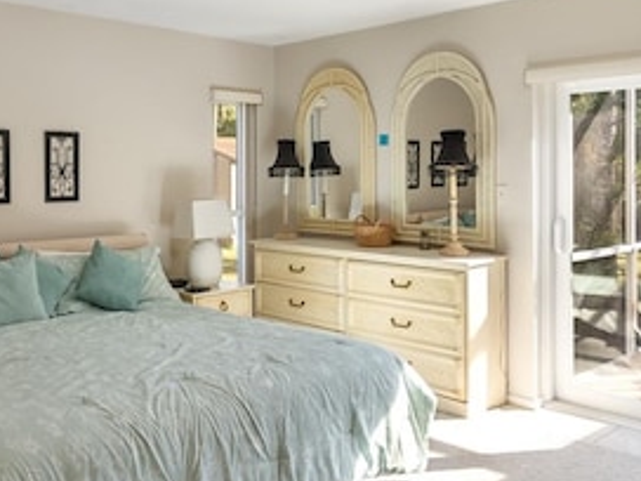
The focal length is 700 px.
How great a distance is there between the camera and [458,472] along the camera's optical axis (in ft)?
11.7

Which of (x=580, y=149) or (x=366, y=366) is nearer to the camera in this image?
(x=366, y=366)

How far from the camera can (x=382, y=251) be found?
489 cm

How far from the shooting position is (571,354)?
465 centimetres

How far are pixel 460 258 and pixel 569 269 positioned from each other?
67cm

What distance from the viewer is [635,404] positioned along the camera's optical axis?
4.40m

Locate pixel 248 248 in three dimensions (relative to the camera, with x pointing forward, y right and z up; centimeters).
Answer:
(578, -62, -6)

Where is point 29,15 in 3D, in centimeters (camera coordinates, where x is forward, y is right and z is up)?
(423, -187, 144)

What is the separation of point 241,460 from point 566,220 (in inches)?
112

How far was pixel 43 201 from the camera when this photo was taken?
438 centimetres

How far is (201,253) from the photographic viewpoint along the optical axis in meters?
4.90

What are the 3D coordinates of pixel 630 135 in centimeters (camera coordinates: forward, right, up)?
(432, 178, 62)

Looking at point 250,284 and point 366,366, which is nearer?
point 366,366

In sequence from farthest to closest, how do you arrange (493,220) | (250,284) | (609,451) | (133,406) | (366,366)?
(250,284) → (493,220) → (609,451) → (366,366) → (133,406)

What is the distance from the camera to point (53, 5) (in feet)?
13.9

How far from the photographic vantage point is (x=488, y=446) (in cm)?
393

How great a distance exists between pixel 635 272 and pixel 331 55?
262 centimetres

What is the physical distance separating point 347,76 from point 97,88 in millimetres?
1867

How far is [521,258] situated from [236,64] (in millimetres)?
2633

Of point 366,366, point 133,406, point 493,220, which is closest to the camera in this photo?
point 133,406

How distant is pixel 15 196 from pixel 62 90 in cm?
78

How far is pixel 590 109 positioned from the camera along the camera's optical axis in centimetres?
445

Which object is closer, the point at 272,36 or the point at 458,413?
the point at 458,413
